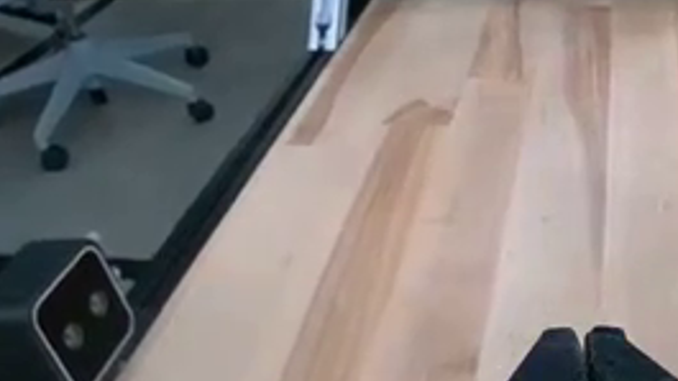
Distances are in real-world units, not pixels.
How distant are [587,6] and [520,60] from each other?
0.099m

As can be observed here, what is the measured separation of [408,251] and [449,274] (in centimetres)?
2.7

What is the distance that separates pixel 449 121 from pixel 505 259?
13.5cm

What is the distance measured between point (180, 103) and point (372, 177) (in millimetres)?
2084

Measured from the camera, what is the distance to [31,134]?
2.439m

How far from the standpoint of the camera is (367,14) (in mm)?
638

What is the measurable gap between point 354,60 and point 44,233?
1575 mm

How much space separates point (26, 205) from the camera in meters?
2.123

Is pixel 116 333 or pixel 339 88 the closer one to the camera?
pixel 116 333

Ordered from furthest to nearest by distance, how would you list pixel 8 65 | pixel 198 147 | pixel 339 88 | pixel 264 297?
pixel 8 65, pixel 198 147, pixel 339 88, pixel 264 297

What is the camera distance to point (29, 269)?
319mm

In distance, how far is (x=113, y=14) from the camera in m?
3.091

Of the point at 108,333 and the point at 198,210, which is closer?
the point at 108,333

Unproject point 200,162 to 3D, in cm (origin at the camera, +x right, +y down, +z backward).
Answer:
(-32.2, -6.6, -216.4)

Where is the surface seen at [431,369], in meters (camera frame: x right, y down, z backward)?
(0.035, 0.068, -0.317)

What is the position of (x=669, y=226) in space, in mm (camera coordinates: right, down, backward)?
(151, 16, -365)

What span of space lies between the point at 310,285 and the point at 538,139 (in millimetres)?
157

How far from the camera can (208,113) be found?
2.367 metres

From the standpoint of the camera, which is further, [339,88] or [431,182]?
[339,88]

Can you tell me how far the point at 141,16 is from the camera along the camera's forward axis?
3050 millimetres

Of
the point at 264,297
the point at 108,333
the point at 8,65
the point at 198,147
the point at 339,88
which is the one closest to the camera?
the point at 108,333

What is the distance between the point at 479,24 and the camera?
1.940ft

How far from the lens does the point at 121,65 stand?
2.484 metres
